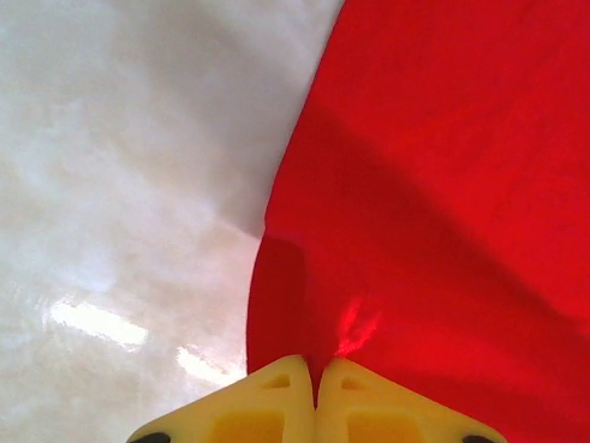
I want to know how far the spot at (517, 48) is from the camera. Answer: 0.176 m
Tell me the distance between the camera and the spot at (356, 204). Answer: 0.180 m
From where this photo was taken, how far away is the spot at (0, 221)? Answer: 0.158 m
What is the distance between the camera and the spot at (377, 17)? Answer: 0.165 m
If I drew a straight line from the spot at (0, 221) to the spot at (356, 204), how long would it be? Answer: 0.122 m
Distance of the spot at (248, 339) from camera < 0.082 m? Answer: No
